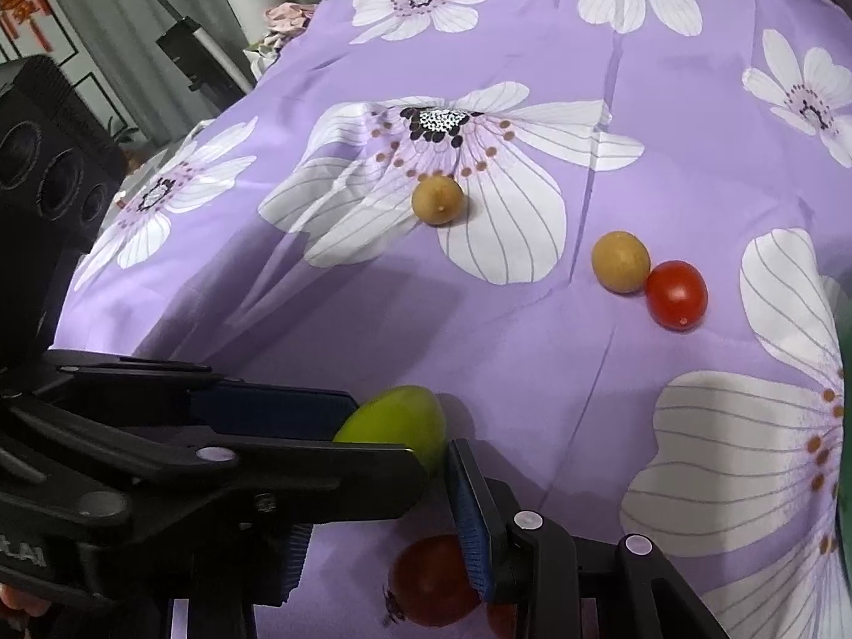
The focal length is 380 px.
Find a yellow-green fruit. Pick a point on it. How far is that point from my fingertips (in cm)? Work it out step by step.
Where the fingertips would meet: at (390, 456), depth ≈ 12.9 cm
Yellow-green fruit: at (407, 414), depth ≈ 10.5 cm
Forward = object depth - fingertip depth = 10.5 - 12.9 = -2.4 cm
Right of the fingertips ≈ 0.5 cm
Down from the fingertips ≈ -1.9 cm
Total distance = sqrt(forward^2 + right^2 + down^2) = sqrt((-2.4)^2 + 0.5^2 + (-1.9)^2) = 3.1 cm
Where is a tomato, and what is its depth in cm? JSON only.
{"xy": [674, 286], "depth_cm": 11.5}
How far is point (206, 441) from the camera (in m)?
0.064
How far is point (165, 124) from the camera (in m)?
1.658
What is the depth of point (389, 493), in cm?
8.2
